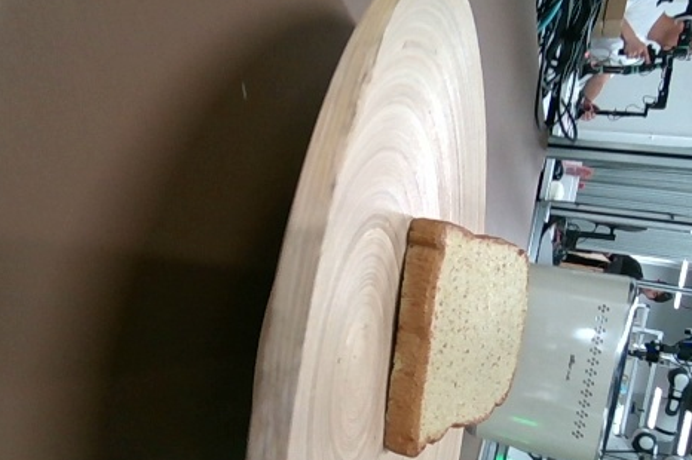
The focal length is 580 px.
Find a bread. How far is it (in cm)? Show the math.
Location: (464, 296)
Edges: (447, 429), (471, 233)
Apparent size = sqrt((471 - 447)^2 + (429 - 233)^2) = 197 px
True size: about 10.1 cm
Depth = focal length * true size / apparent size = 580 * 10.1 / 197 = 29.7 cm
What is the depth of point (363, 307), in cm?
22.8
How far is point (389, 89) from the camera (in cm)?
19.9
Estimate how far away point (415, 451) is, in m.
0.27
